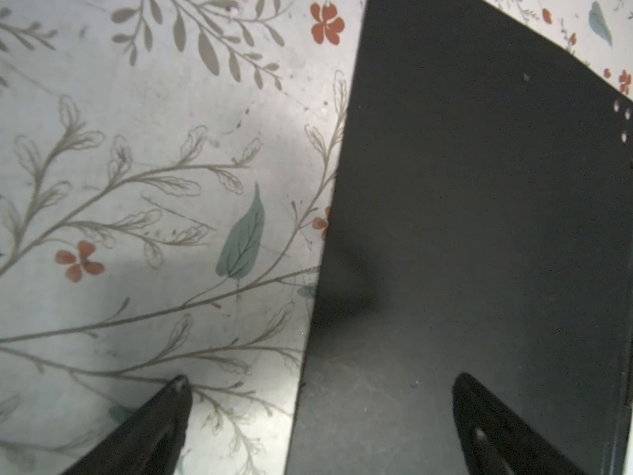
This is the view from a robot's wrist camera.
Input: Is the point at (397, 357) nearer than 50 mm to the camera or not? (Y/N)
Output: N
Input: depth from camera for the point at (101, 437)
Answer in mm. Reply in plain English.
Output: In this image, the depth of the point at (101, 437) is roughly 90 mm.
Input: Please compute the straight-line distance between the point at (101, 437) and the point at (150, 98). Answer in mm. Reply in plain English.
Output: Measured in 3D, the distance from the point at (101, 437) to the point at (150, 98) is 108 mm.
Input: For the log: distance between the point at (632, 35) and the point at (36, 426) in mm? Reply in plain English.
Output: A string stretched from the point at (632, 35) to the point at (36, 426) would measure 390 mm.
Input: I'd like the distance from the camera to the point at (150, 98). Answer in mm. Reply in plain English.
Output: From the viewpoint of this photo, the point at (150, 98) is 93 mm away.
